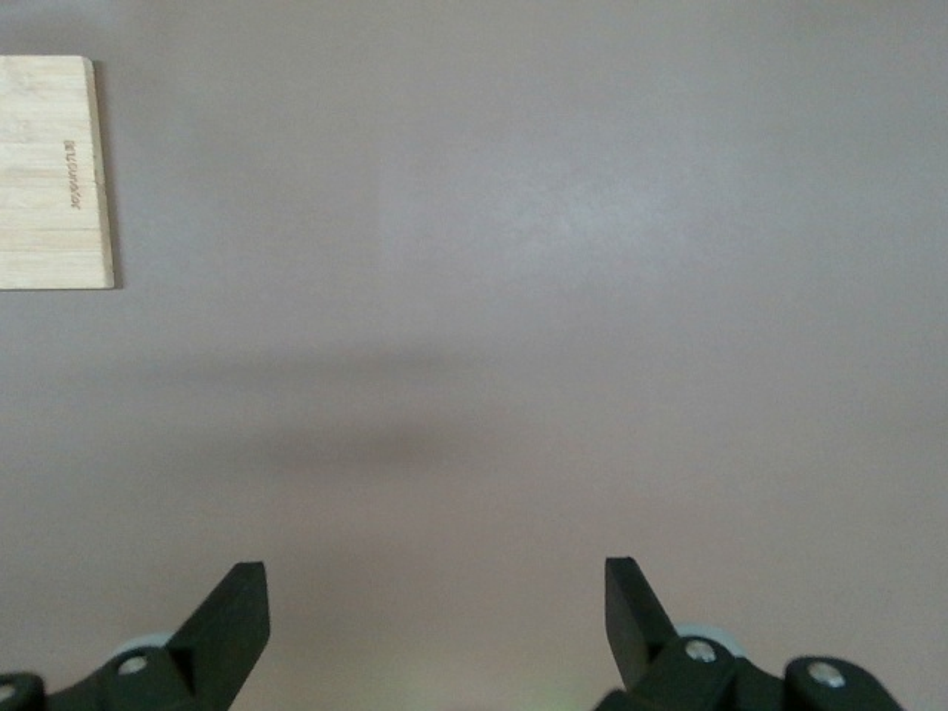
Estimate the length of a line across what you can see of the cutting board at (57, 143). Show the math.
Actual span: about 23.6 cm
Edges: (57, 57), (57, 288)
Span in pixels = 288 - 57 = 231 px
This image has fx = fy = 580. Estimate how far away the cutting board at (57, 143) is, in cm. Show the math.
Distance = focal length * actual span / span in pixels = 580 * 23.6 / 231 = 59.3 cm
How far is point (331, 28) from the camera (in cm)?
59.3
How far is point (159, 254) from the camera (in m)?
0.629
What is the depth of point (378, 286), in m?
0.632
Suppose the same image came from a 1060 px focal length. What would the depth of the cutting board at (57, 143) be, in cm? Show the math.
Distance = focal length * actual span / span in pixels = 1060 * 23.6 / 231 = 108.3 cm
